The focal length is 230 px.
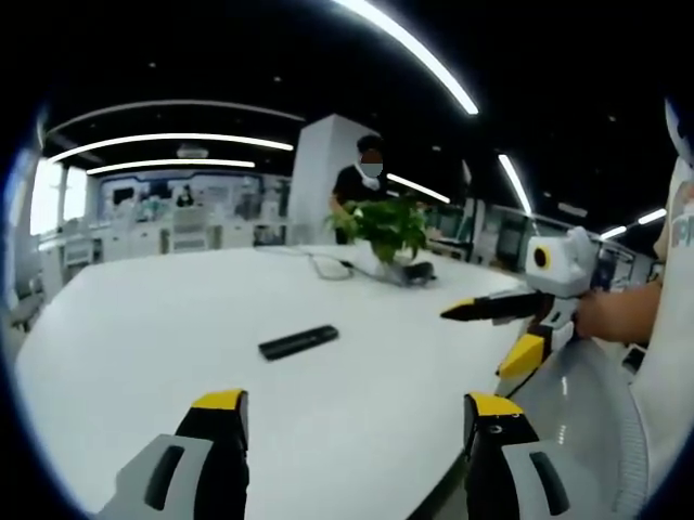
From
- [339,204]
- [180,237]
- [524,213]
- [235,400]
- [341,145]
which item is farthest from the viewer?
[524,213]

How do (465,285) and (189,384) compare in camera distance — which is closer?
(189,384)

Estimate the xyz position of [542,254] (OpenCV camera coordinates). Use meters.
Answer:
(0.201, -0.029, 0.192)

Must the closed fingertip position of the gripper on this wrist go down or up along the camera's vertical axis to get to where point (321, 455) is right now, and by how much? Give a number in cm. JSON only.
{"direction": "down", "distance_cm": 12.7}

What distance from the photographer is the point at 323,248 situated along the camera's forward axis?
4.242 ft

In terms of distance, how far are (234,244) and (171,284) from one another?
93.44 inches

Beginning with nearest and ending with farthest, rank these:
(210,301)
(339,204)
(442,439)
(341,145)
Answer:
(442,439) < (210,301) < (339,204) < (341,145)

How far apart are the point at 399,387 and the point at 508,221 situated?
4.251 meters

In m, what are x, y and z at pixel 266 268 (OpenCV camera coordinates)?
(-0.334, -0.043, 0.779)

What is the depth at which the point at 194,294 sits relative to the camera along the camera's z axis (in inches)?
18.97

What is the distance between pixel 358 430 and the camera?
0.725 feet

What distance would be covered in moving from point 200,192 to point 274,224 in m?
1.722

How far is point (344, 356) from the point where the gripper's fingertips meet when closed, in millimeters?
250

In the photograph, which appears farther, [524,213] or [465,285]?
[524,213]

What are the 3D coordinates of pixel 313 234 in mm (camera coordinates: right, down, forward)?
(-632, -635, 3121)

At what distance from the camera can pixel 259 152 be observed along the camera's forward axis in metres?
3.488

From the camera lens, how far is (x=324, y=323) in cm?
46.1

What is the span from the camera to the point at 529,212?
3178 mm

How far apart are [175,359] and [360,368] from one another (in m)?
0.298

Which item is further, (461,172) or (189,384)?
(461,172)

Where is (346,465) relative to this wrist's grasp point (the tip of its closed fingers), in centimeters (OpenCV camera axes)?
(-1.0, 13.3, 4.9)

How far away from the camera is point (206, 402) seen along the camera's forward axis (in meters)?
0.070

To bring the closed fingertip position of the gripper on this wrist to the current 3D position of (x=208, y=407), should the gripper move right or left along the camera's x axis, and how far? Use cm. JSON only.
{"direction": "left", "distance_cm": 5.8}

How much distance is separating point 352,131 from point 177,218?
8.973ft

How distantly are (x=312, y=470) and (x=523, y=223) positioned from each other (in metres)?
4.466

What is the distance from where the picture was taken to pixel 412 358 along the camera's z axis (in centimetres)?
37.8

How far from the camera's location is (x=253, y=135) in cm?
321.8
